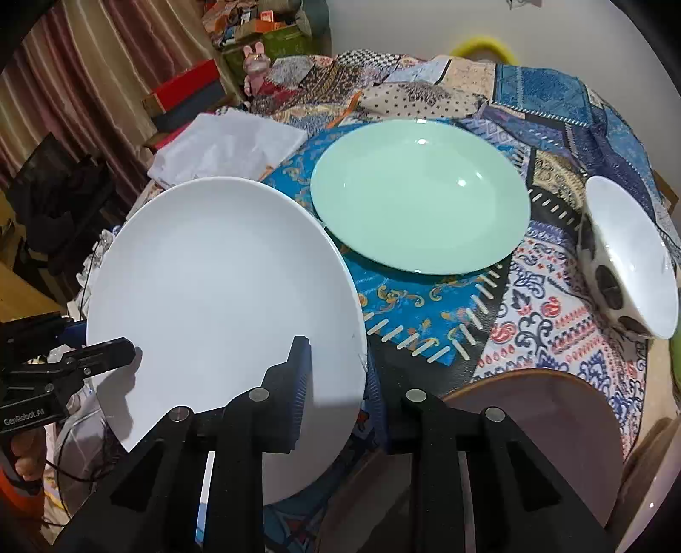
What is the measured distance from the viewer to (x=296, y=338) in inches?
4.52

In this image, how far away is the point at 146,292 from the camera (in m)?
0.14

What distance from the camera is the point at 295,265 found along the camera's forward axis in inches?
5.13

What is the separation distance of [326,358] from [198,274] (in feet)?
0.30

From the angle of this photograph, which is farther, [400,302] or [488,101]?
[488,101]

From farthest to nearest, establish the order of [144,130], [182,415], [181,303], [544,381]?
[144,130]
[181,303]
[544,381]
[182,415]

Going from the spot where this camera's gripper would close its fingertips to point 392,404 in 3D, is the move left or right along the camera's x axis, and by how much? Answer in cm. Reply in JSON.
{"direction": "right", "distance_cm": 1.8}

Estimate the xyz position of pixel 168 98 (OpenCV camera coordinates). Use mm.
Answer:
(-535, -601, 568)

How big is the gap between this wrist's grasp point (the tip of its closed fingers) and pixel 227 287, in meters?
0.07

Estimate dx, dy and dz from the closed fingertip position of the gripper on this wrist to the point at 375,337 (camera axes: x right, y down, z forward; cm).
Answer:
(2.3, -0.5, 1.9)

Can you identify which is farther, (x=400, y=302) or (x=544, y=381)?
(x=400, y=302)

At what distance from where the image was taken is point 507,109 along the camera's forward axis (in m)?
0.38

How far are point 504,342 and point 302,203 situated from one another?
0.578 ft

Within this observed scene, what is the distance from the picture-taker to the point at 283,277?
0.13m

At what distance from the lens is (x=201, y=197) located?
0.14 meters

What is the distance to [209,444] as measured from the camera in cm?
6.3

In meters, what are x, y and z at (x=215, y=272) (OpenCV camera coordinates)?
(-0.068, -0.006, 0.141)

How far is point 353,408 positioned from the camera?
0.335ft

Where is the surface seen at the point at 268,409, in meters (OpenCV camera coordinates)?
(-0.020, 0.039, 0.072)

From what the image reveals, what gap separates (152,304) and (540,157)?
357 millimetres

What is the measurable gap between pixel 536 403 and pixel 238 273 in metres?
0.17

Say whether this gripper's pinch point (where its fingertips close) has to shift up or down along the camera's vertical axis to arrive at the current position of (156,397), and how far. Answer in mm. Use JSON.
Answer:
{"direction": "down", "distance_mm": 33}

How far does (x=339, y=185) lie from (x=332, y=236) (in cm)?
4.8

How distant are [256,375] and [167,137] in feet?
2.70

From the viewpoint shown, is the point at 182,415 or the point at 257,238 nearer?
the point at 182,415

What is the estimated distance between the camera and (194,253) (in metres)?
0.14

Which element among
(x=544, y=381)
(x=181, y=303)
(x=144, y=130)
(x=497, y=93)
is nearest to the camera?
(x=544, y=381)
